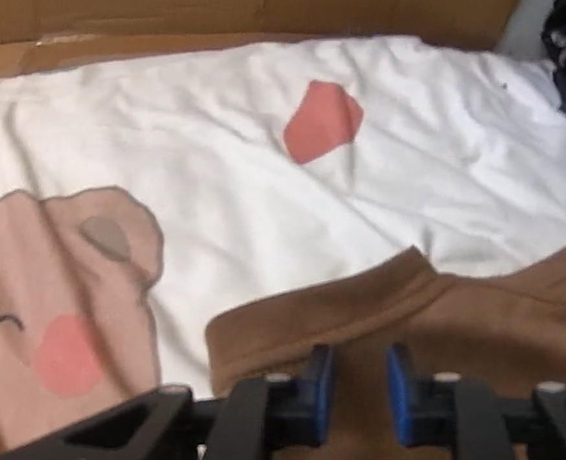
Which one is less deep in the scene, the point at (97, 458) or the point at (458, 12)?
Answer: the point at (97, 458)
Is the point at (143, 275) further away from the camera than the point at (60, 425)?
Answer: yes
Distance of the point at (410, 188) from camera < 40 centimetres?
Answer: yes
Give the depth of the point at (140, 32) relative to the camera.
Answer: 39.2 centimetres
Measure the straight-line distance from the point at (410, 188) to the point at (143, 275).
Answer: 16.3 centimetres
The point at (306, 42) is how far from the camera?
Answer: 36.4 centimetres
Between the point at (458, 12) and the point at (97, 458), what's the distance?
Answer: 43.1 centimetres
